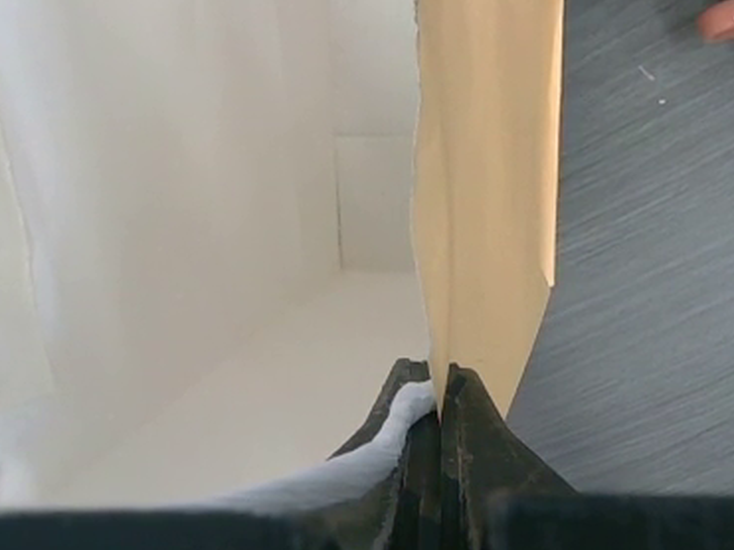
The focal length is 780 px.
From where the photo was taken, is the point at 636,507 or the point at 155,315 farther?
the point at 155,315

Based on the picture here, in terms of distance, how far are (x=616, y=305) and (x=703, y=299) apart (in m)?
0.05

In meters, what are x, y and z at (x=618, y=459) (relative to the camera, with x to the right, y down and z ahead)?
(0.151, 0.111, 0.453)

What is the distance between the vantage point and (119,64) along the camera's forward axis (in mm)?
315

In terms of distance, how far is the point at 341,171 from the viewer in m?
0.41

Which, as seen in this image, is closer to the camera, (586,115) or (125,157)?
(125,157)

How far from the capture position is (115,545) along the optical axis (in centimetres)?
3.5

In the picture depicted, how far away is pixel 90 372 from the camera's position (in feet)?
1.10

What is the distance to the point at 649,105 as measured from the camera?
16.22 inches

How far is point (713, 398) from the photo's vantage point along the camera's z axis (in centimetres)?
42.8

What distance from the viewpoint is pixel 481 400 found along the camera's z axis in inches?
4.67

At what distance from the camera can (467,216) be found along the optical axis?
171 mm

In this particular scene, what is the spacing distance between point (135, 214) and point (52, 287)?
4.3 centimetres

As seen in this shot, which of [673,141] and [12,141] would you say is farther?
[673,141]

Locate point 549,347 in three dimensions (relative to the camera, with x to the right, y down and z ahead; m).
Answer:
(0.109, 0.043, 0.454)

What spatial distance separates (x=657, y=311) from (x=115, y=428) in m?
0.29

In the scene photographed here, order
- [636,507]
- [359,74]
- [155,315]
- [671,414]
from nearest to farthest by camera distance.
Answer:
[636,507] < [155,315] < [359,74] < [671,414]

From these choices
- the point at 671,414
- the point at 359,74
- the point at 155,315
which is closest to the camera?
the point at 155,315

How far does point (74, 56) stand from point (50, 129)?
29 mm

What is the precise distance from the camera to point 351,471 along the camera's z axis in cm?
9.0

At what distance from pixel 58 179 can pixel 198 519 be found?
0.30 metres

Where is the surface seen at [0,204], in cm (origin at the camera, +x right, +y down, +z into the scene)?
(-13.9, -2.7, 31.4)

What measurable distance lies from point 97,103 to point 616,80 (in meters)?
0.26
